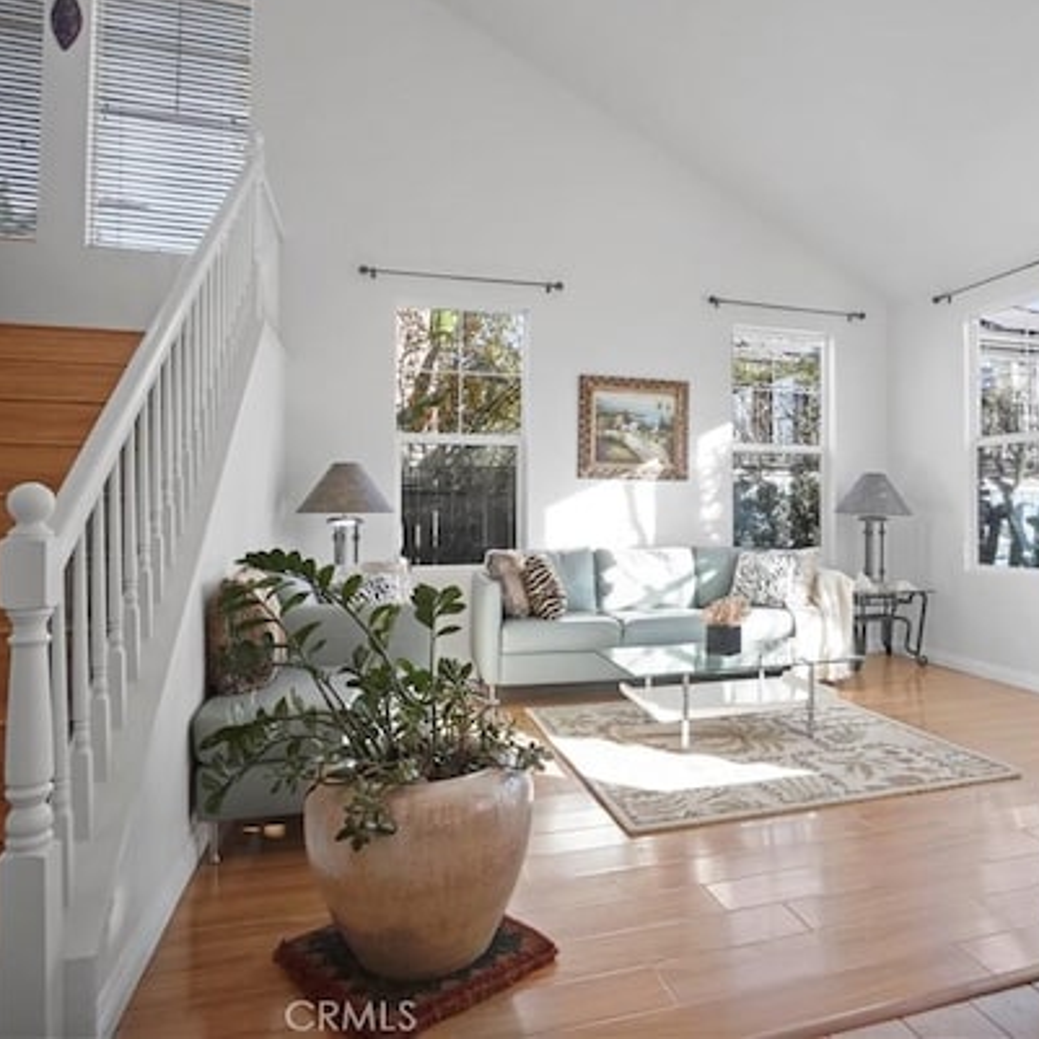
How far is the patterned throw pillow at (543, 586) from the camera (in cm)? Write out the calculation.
Edges: (537, 553), (549, 620)
Physical span: about 39.8 cm
Span in the image = sqrt((549 - 537)^2 + (620 - 553)^2) = 68 px
Focal length: about 770 px
Depth = focal length * physical span / span in the image = 770 * 39.8 / 68 = 450.7 cm
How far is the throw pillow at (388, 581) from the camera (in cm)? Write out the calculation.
Edges: (362, 581), (411, 581)
Physical span: about 24.3 cm
Span in the image = 411 - 362 = 49 px
Depth = focal length * physical span / span in the image = 770 * 24.3 / 49 = 381.9 cm
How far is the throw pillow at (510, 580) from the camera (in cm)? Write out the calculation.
Edges: (502, 550), (511, 617)
Physical span: about 40.7 cm
Span in the image = sqrt((511 - 502)^2 + (617 - 550)^2) = 68 px
Depth = focal length * physical span / span in the image = 770 * 40.7 / 68 = 460.9 cm
